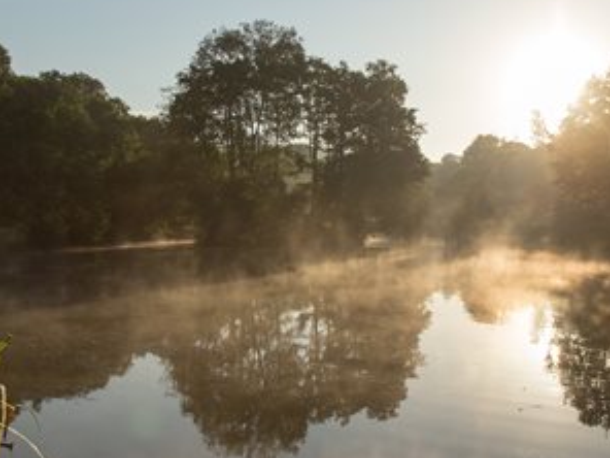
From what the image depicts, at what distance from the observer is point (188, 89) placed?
2157 inches

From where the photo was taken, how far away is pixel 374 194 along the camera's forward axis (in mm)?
58556

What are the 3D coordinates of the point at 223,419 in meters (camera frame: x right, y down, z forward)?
(-1.39, 3.29, 12.77)

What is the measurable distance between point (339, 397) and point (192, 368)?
4082mm

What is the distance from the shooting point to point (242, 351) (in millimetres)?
18600

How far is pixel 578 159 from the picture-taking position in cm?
4456

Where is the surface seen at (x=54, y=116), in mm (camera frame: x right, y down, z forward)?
(-13814, -6196, 42100)

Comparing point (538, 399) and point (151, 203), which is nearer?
point (538, 399)

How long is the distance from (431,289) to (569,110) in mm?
22920

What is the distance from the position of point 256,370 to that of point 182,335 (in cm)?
485

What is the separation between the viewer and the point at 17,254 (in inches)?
1640

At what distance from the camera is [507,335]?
20.6 m

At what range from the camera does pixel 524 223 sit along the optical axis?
57.2 meters

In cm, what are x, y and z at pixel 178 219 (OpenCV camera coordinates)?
(-950, -67, 5655)

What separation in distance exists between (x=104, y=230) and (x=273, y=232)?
38.8 feet

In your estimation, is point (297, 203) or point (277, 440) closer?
point (277, 440)

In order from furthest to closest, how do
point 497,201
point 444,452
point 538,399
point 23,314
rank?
point 497,201 → point 23,314 → point 538,399 → point 444,452

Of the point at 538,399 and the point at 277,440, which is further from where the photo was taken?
the point at 538,399

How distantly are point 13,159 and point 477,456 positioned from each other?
3508 cm

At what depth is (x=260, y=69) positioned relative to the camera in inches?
2159

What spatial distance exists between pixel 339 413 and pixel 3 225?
3222cm

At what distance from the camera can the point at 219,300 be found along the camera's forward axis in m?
27.4

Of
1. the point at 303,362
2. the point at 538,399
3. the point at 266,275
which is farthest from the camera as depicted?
the point at 266,275
